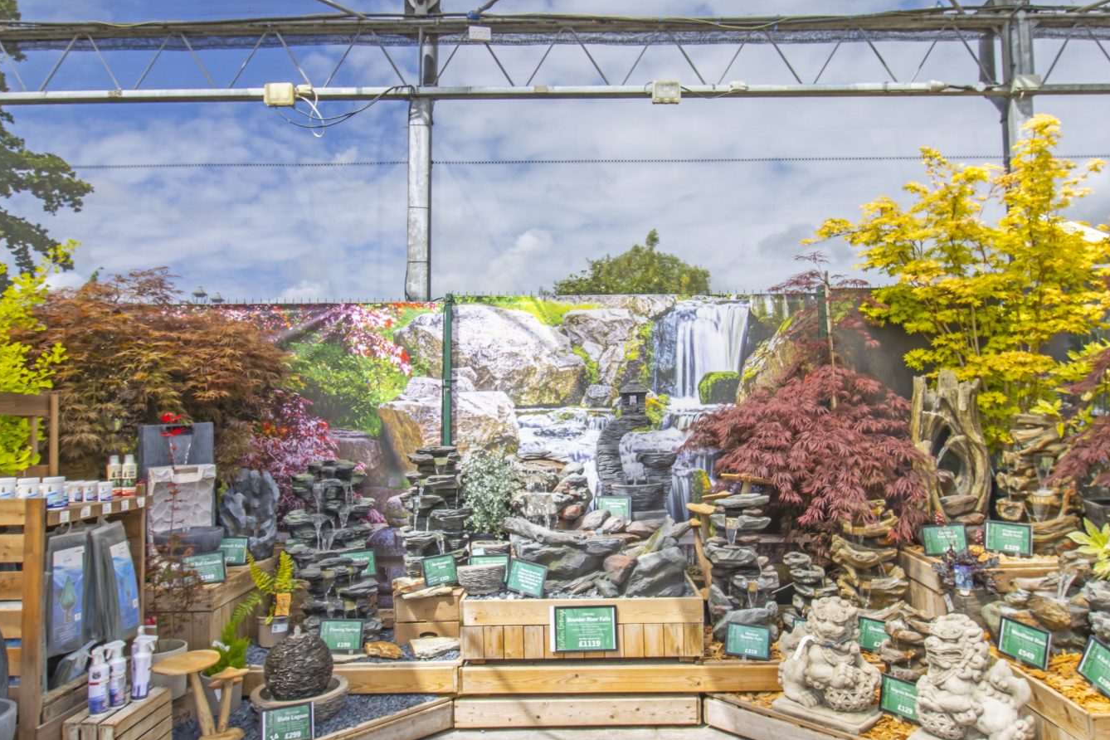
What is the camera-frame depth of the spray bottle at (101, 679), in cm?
317.2
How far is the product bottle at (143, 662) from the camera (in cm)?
334.0
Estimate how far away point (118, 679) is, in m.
3.25
